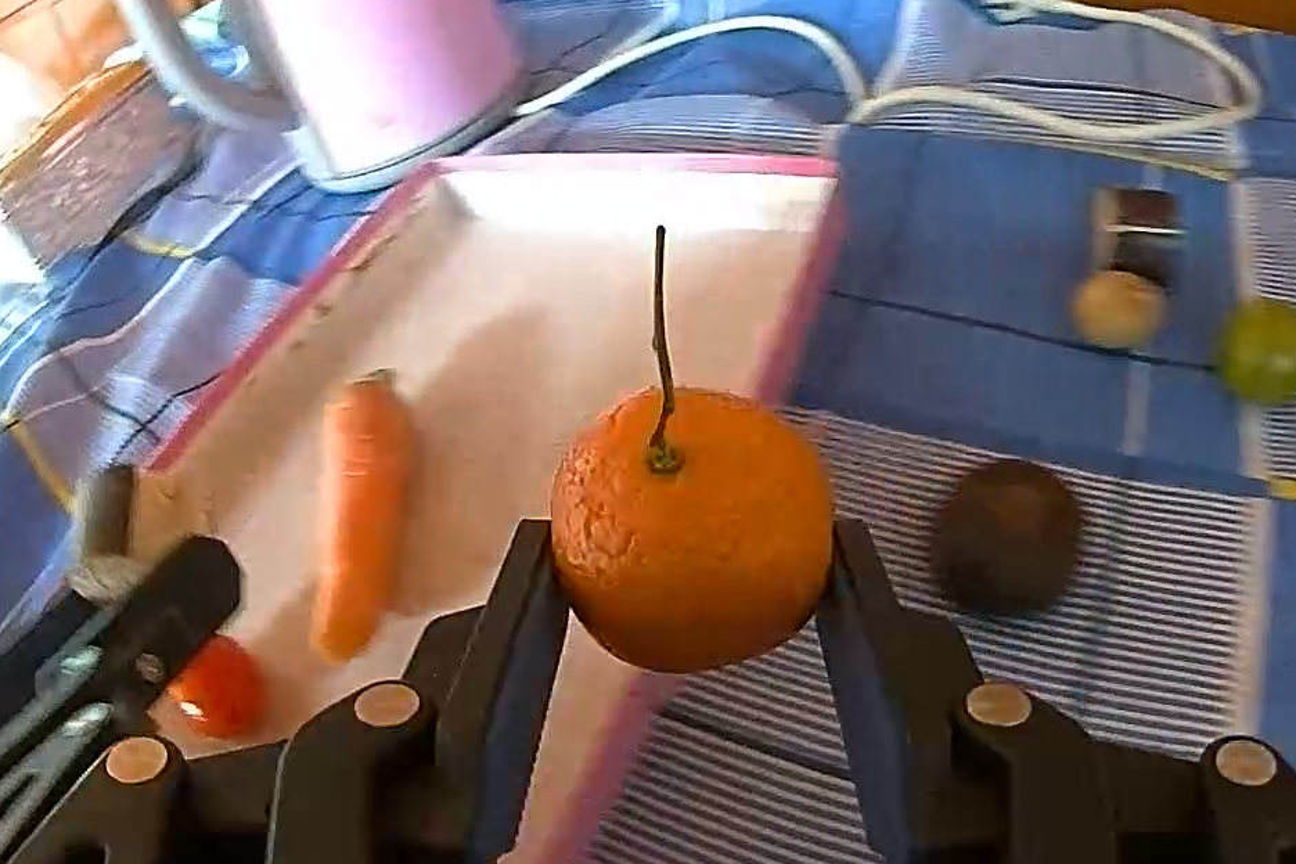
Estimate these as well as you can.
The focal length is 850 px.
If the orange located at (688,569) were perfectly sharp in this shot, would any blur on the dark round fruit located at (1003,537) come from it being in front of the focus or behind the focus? behind the focus
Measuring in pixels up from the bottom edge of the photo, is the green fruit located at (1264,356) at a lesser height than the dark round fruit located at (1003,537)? no
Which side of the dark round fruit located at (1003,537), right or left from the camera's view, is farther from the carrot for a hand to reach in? right
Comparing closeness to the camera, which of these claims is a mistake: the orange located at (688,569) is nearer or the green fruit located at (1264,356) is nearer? the green fruit is nearer
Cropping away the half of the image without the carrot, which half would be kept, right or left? left
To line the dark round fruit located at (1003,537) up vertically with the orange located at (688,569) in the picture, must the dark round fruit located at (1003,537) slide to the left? yes
